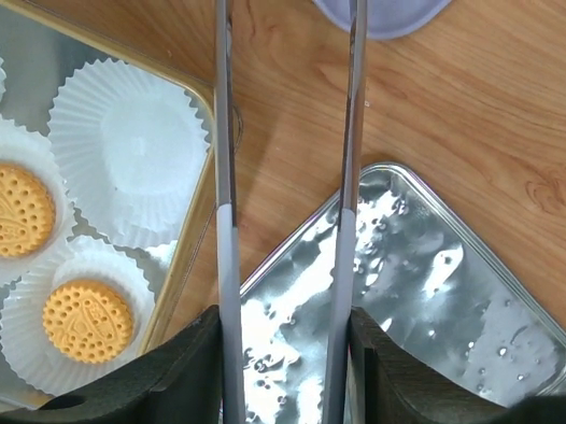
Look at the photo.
| the tray located at column 438, row 290 lateral displacement from the jaws | 8.1 cm to the right |
| fingertips → the cookie located at column 86, row 311 | 15.0 cm |
| the tray located at column 438, row 290 forward distance from tips along the tool axis | 7.3 cm |
